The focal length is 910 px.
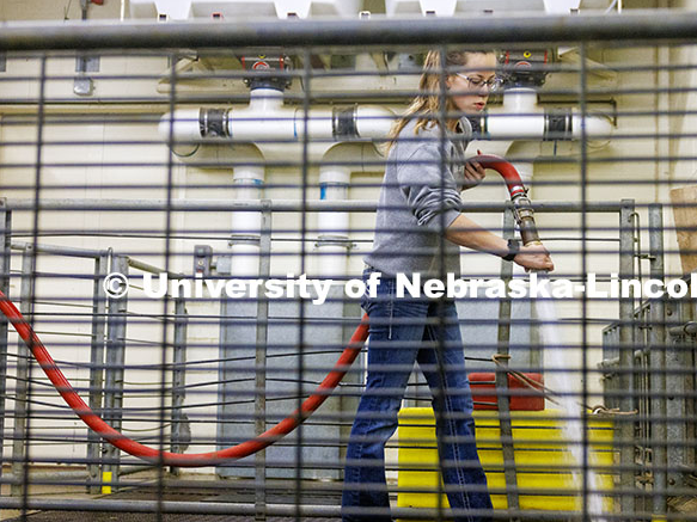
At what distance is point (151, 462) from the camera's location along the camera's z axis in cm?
207

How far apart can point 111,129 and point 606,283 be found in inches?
148

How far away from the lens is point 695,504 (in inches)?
154

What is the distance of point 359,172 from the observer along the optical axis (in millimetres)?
6560

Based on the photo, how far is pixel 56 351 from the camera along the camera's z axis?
6.31m

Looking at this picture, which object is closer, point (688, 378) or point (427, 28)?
point (427, 28)

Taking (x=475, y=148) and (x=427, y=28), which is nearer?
(x=427, y=28)

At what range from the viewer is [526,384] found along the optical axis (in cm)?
356

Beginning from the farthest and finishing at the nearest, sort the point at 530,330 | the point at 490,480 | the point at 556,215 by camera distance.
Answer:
the point at 556,215, the point at 530,330, the point at 490,480

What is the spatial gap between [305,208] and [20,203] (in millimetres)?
2943

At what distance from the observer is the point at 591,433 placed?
3.70 metres

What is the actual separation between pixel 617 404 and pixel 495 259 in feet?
6.58

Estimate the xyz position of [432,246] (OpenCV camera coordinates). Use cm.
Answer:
(24, -4, 259)

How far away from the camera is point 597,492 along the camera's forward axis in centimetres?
124

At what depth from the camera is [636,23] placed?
132 centimetres

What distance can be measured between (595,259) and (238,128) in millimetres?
2606

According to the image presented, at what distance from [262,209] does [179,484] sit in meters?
1.03

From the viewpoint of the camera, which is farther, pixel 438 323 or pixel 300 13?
pixel 300 13

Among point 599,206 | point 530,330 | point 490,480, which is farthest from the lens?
point 530,330

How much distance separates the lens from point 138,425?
6693mm

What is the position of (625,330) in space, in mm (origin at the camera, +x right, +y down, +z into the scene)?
(1216, 304, 3916)

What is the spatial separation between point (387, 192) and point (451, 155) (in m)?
0.51

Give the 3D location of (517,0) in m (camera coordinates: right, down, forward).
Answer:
(1.03, -1.59, 5.54)
